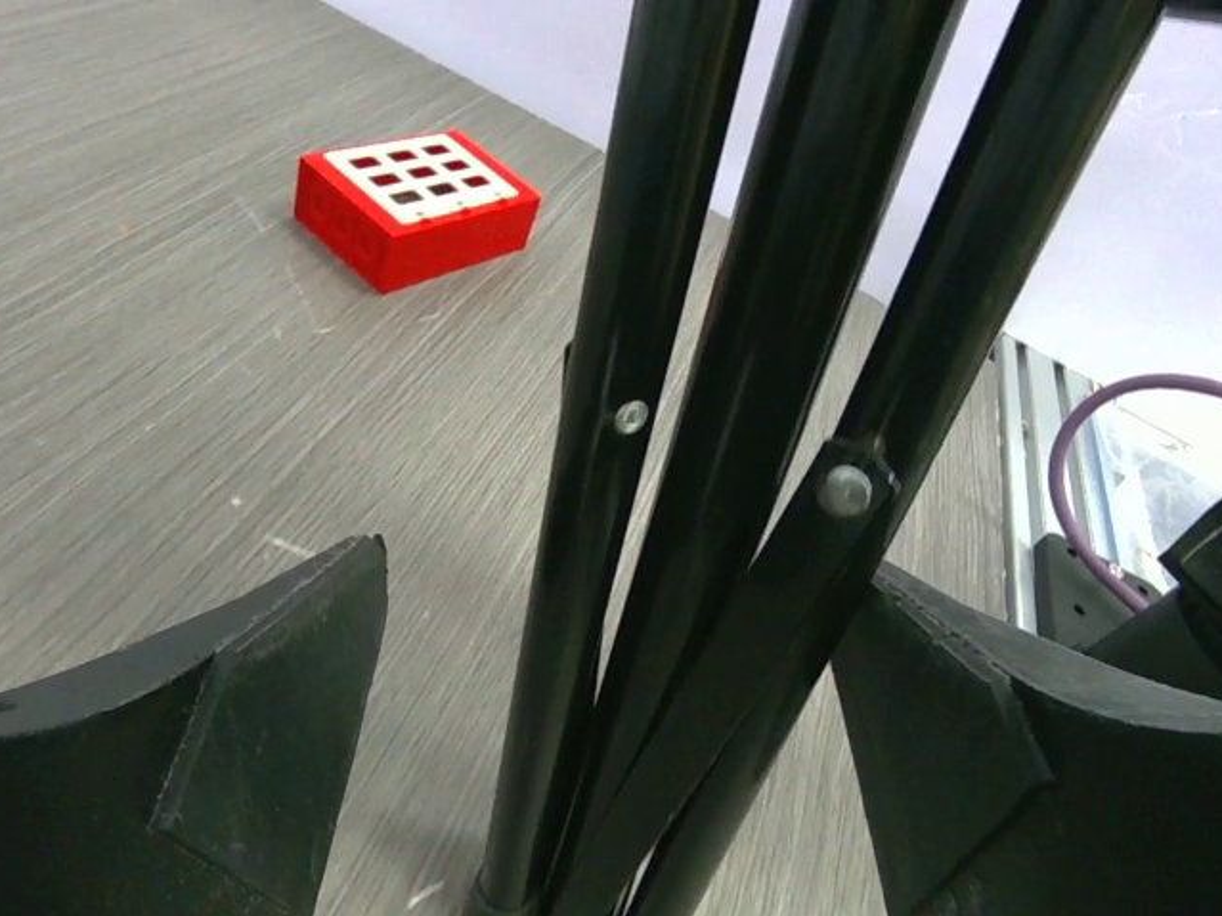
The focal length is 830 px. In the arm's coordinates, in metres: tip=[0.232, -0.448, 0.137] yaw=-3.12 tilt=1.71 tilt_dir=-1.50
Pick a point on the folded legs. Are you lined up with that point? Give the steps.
Folded legs: at (706, 479)
Going straight down, the gripper lands at: (465, 835)
Error right in the image ≈ -0.003 m
Error up in the image ≈ -0.025 m (measured parallel to the ground, though from here the point appears above the landing spot)
Image right, in the arm's axes = (cos(yaw), sin(yaw)) = (cos(-3.12), sin(-3.12)) = (-1.000, -0.022)
Image up, in the arm's axes = (-sin(yaw), cos(yaw)) = (0.022, -1.000)
Move = error right * image right + error up * image up = -0.003 * (-1.000, -0.022) + (-0.025) * (0.022, -1.000) = (0.002, 0.025) m
Target = tip + move = (0.232, -0.448) + (0.002, 0.025) = (0.234, -0.423) m
Distance to move = sqrt(0.002^2 + 0.025^2) = 0.025 m
Lined up (within 0.02 m)? 0.025 >= 0.02, so no
